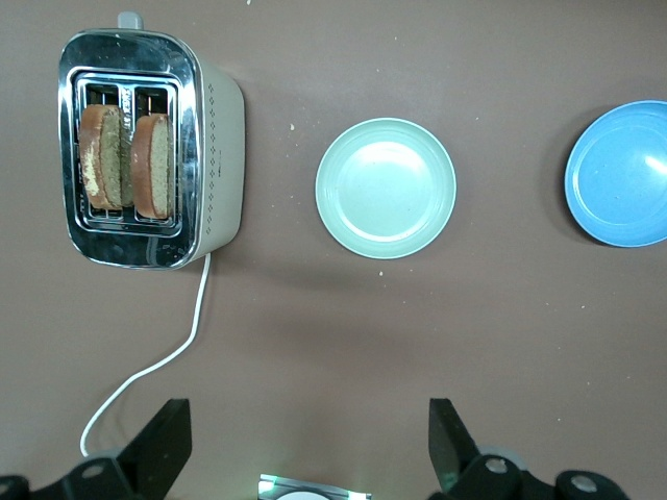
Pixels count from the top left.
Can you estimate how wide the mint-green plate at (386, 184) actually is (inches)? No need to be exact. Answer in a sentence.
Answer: For the mint-green plate at (386, 184), the width is 8 in.
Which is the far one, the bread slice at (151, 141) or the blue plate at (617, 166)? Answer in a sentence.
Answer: In terms of distance to the camera, between the bread slice at (151, 141) and the blue plate at (617, 166) the larger belongs to the blue plate.
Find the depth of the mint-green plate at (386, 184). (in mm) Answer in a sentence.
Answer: The mint-green plate at (386, 184) lies at roughly 587 mm from the camera.
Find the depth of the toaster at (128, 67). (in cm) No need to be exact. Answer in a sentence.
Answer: The toaster at (128, 67) has a depth from the camera of 40 cm.
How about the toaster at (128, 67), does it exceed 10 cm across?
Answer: yes
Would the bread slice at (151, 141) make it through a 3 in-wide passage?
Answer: yes
